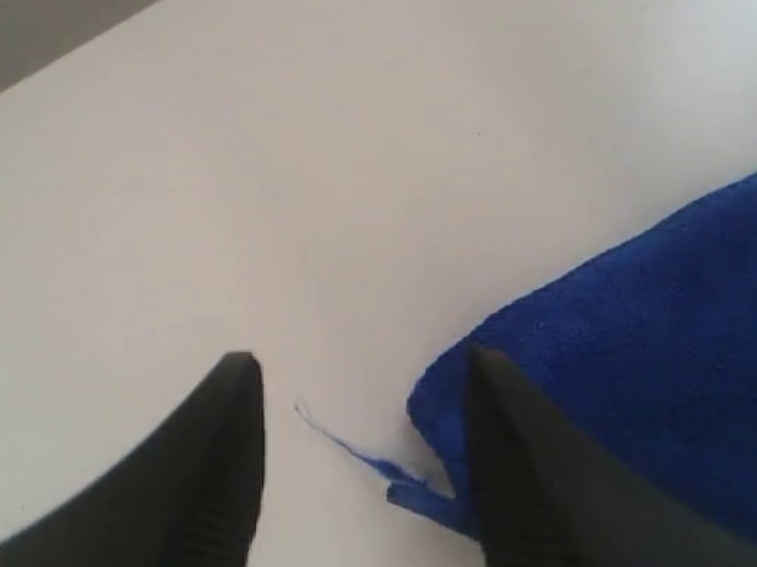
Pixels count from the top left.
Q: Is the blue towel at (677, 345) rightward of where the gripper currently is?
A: Yes.
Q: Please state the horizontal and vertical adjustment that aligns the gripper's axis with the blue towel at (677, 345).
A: 8.6 centimetres to the right; 3.1 centimetres down.
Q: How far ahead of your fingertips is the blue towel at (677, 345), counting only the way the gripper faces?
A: 7.0 centimetres.
